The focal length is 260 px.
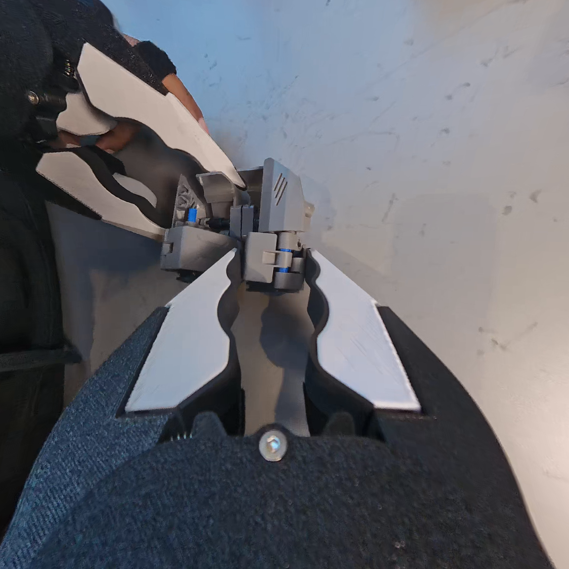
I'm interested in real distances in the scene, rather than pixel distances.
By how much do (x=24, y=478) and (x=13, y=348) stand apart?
0.339ft

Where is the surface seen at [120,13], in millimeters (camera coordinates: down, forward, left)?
(-275, 248, 166)

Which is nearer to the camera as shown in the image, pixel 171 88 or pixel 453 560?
pixel 453 560

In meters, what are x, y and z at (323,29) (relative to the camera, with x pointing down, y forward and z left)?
(-0.177, 0.175, -0.027)

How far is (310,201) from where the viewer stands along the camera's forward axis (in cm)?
16.9

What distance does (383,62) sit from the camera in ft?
0.526

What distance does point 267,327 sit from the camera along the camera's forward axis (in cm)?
17.1

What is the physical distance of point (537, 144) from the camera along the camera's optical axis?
0.132m

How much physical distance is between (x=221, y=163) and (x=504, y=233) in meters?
0.159

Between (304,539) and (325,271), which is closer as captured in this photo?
(304,539)

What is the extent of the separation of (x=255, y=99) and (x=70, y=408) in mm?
213

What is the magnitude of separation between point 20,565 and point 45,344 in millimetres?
253

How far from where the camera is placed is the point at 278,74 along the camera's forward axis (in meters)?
0.184

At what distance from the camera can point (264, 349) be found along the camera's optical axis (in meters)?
0.170

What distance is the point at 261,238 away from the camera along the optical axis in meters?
0.126

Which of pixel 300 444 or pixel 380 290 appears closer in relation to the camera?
pixel 300 444

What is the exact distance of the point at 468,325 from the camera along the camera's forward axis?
0.446 feet

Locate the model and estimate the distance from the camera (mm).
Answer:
[282, 201], 125 mm
